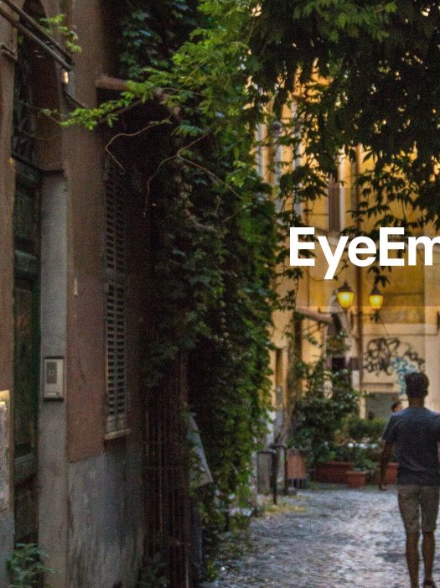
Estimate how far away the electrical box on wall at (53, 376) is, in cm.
903.1
